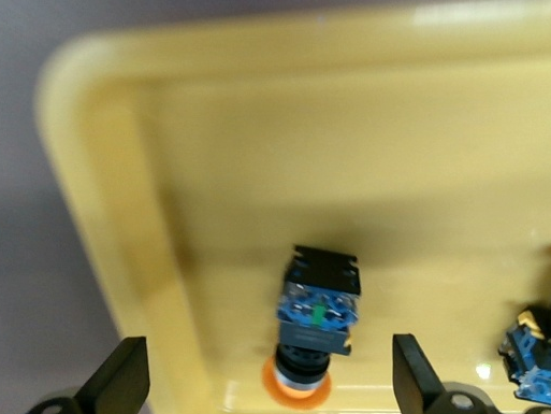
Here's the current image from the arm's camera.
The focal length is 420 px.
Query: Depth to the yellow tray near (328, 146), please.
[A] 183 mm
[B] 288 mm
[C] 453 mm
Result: [A]
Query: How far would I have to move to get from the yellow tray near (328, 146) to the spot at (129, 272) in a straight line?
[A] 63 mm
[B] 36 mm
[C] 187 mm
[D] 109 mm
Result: [D]
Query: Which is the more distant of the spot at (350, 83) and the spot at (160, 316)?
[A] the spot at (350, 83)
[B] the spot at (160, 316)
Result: [B]
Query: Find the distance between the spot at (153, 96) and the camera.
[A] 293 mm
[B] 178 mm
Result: [B]
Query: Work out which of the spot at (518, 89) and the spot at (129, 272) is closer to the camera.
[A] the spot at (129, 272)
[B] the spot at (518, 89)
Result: [B]
